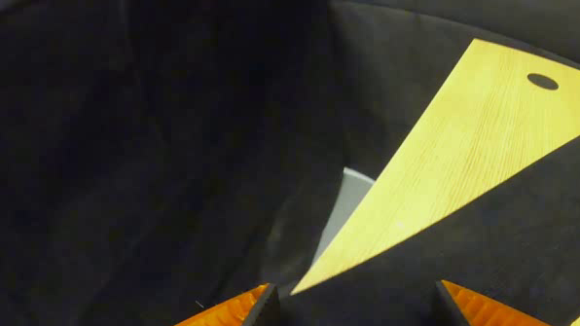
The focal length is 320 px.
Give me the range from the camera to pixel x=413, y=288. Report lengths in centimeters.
approximately 15.5 centimeters
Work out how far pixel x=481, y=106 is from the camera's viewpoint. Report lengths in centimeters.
approximately 29.0 centimeters
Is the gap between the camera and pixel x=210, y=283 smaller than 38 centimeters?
no
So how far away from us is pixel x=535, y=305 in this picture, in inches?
approximately 4.8 inches
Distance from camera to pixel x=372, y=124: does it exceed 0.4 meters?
yes
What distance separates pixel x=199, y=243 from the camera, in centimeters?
approximately 52.7 centimeters
